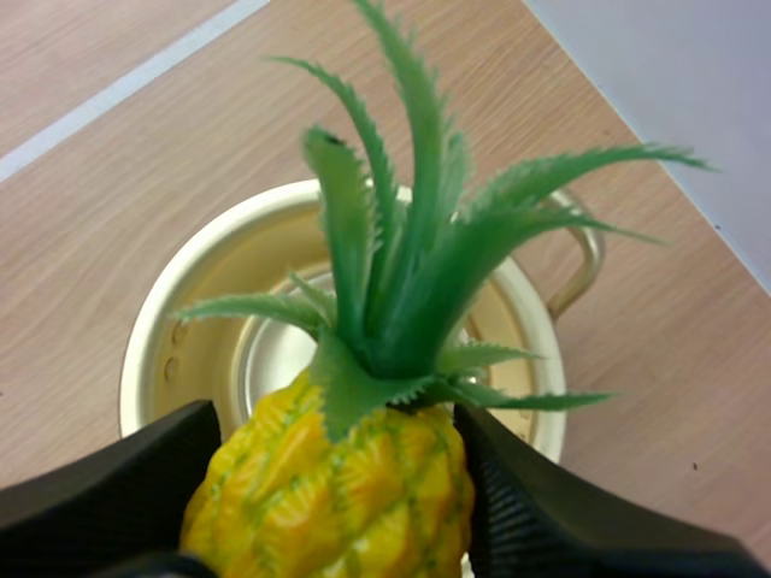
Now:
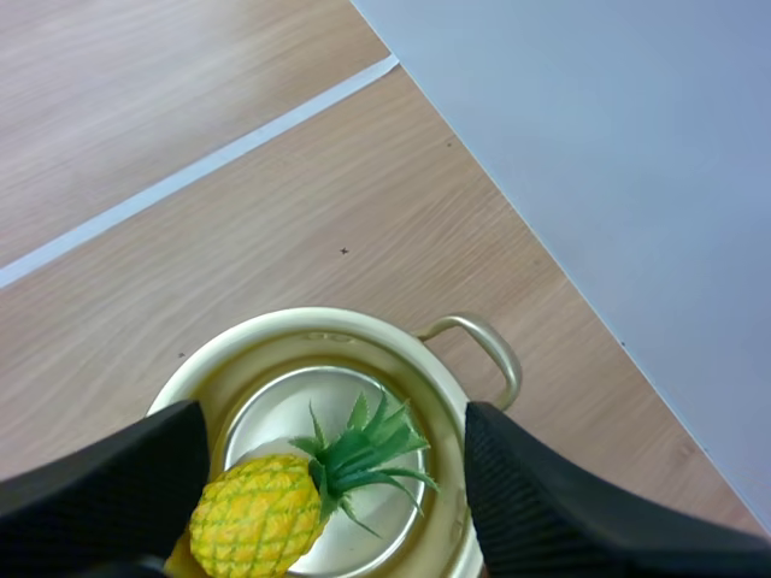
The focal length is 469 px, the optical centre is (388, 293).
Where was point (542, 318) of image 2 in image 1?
[615, 199]
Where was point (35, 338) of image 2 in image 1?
[28, 247]
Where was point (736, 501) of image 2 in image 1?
out of view
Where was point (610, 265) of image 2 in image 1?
[702, 130]
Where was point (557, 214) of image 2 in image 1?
[633, 70]
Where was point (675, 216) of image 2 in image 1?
out of view
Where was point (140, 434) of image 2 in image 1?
on the gripper
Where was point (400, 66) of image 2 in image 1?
out of view
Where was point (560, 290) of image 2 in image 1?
[637, 165]
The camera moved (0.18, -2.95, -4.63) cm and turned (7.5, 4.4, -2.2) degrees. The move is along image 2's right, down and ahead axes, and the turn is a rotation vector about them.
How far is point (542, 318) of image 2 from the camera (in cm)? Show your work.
Match in image 1: (615, 199)
Lens distortion: small
Corrected for the turn = (615, 199) rotated by (-7.5, -4.4, 2.2) degrees = (571, 271)
Disparity in y = 271 - 318 = -47 px
Pixels from centre = 271 - 293 = -22 px
Depth = (focal length × move down - pixels from centre × move ahead) / disparity = (469 × (-2.95) - (-22) × (-4.63)) / (-47) = (-1383.55 - 101.86) / (-47) = -1485.41 / (-47) = 31.6 cm
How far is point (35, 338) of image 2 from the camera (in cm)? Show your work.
Match in image 1: (28, 247)
Lens distortion: small
Corrected for the turn = (28, 247) rotated by (-7.5, -4.4, 2.2) degrees = (-29, 292)
Disparity in x = -29 - 35 = -64 px
Pixels from centre = -29 - 388 = -417 px
Depth = (focal length × move right - pixels from centre × move ahead) / disparity = (469 × 0.18 - (-417) × (-4.63)) / (-64) = (84.42 - 1930.71) / (-64) = -1846.29 / (-64) = 28.8 cm
